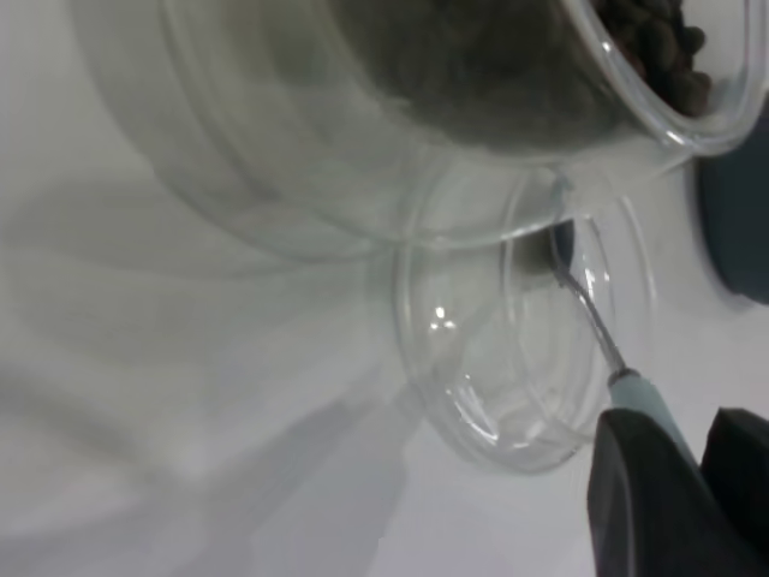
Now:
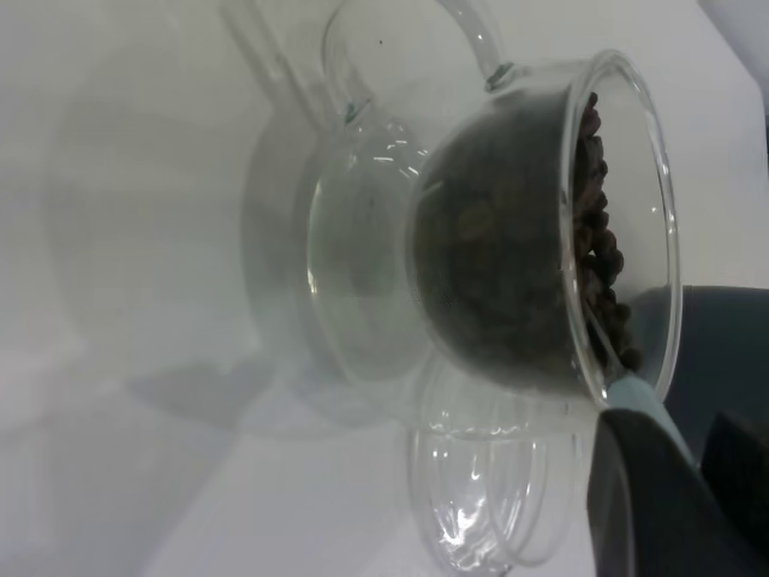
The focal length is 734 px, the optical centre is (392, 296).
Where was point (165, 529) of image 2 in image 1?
[12, 380]
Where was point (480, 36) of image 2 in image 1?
out of view
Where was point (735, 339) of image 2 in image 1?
out of view
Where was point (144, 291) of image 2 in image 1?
out of view
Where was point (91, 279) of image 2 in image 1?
out of view
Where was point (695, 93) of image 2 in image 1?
out of view
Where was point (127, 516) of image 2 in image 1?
out of view
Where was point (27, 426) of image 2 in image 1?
out of view
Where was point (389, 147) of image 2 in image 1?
out of view
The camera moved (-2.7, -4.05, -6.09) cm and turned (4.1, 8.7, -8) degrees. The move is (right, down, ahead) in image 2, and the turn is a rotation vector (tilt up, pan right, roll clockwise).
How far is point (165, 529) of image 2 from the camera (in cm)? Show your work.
Same point in image 1: (12, 380)
Lens distortion: small
Without the rotation = (12, 380) rotated by (-4.1, -8.7, 8) degrees = (-160, 377)
Disparity in x = -160 - 165 = -325 px
Pixels from centre = -160 - 392 = -552 px
Depth = (focal length * move right - pixels from centre * move ahead) / disparity = (734 * (-2.7) - (-552) * (-6.09)) / (-325) = (-1981.8 - 3361.68) / (-325) = -5343.48 / (-325) = 16.4 cm
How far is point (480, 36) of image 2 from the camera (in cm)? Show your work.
Same point in image 1: out of view, so can't triangulate
Depth ~ 29.6 cm
